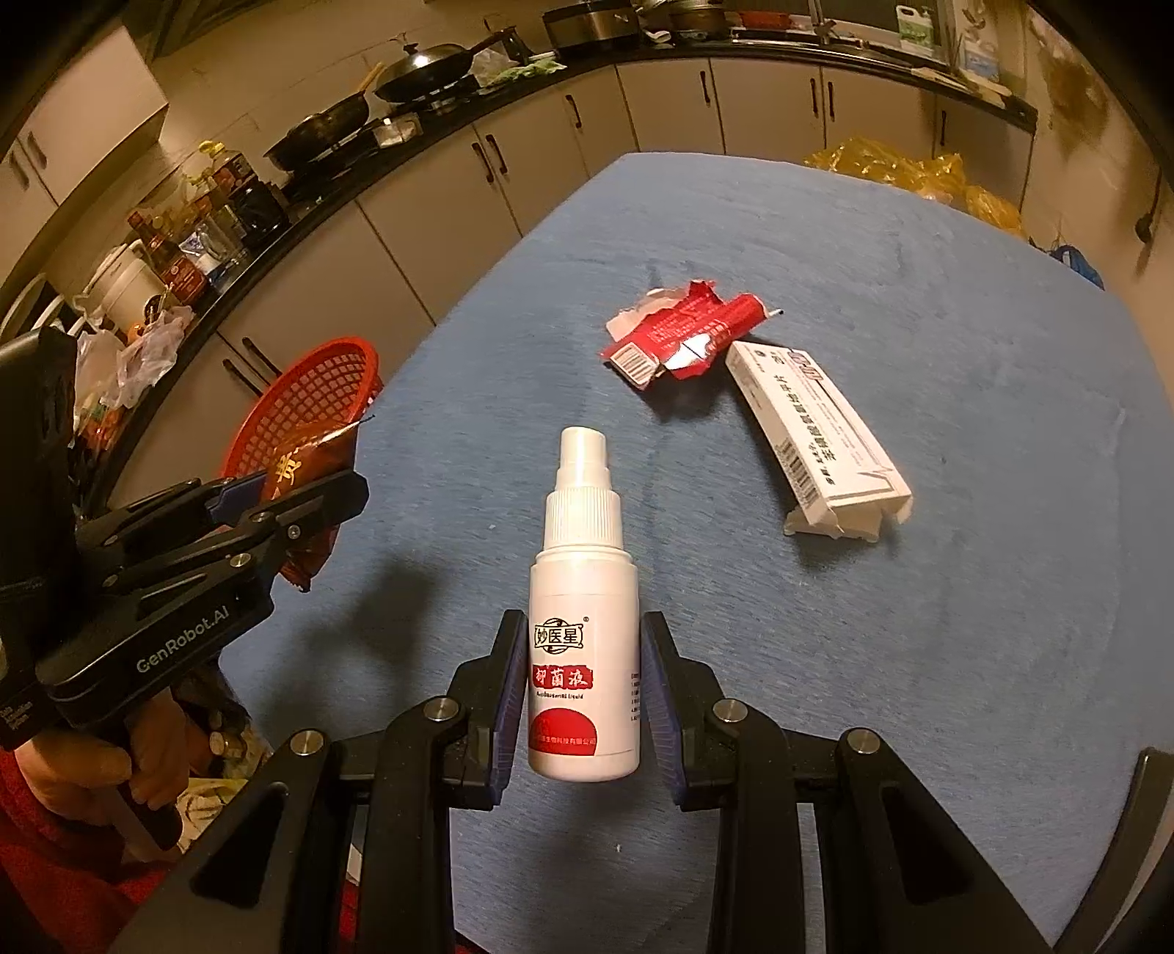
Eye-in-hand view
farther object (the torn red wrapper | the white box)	the torn red wrapper
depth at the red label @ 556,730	10cm
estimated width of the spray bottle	3cm
